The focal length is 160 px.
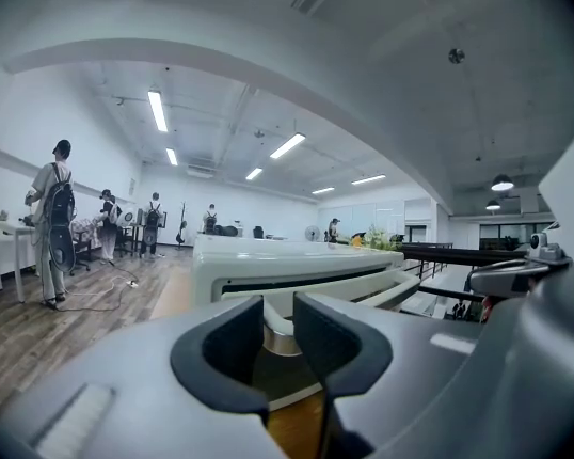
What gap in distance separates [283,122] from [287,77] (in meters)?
2.487

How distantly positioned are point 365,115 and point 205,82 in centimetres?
254.3

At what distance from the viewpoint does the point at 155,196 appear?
325.7 cm

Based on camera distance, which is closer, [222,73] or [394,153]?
[222,73]

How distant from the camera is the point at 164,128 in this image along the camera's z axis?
223.1 cm

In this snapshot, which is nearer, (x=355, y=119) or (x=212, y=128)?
(x=355, y=119)

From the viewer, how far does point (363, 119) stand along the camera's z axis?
1356 millimetres

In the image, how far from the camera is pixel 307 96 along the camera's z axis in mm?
1086

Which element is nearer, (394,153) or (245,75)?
(245,75)

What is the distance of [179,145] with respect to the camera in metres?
3.812

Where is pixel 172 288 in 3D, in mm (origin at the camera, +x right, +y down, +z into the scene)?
(-498, 269, 592)

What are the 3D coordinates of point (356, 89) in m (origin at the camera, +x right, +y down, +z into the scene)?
(0.769, -1.481, 1.271)

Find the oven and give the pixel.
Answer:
(293, 255)

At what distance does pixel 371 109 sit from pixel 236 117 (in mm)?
2680

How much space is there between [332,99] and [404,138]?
1.568 metres

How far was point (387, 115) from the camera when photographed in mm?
1580

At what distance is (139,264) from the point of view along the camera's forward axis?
259.1 cm

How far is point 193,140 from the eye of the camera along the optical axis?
3635mm
